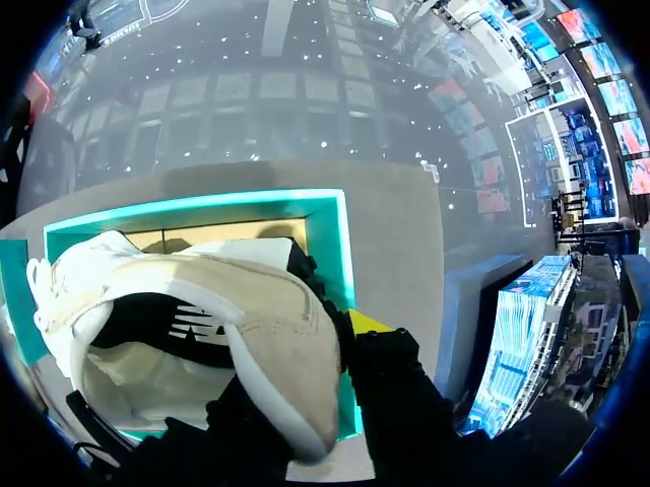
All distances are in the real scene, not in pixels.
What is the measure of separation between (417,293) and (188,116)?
51.6cm

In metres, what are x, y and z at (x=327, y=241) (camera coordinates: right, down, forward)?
(-0.002, 0.008, 0.216)

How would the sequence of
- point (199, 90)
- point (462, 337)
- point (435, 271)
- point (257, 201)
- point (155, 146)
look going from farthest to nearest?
point (462, 337) → point (435, 271) → point (199, 90) → point (155, 146) → point (257, 201)

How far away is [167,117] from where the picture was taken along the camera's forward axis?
0.242m

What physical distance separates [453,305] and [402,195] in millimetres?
1256

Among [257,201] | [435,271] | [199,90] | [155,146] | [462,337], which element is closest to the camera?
[257,201]

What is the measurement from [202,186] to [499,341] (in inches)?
79.92

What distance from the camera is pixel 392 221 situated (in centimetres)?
36.1

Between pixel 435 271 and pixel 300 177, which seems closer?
pixel 300 177

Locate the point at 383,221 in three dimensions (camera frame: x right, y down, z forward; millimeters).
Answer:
(91, -20, 355)

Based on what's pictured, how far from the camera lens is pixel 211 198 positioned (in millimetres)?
148

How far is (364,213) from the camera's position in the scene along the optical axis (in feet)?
1.132

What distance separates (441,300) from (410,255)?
0.454 ft

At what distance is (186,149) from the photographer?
0.844ft

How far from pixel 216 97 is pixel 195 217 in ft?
0.759

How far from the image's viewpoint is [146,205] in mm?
129

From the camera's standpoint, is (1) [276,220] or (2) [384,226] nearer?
(1) [276,220]

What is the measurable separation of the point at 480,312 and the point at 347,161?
1.767 m

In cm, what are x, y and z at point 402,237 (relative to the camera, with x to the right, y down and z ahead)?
(13.0, 0.7, 36.7)

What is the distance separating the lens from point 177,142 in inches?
9.90

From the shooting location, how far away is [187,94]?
0.252 meters

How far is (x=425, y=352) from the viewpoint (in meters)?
0.381

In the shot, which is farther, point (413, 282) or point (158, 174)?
point (413, 282)
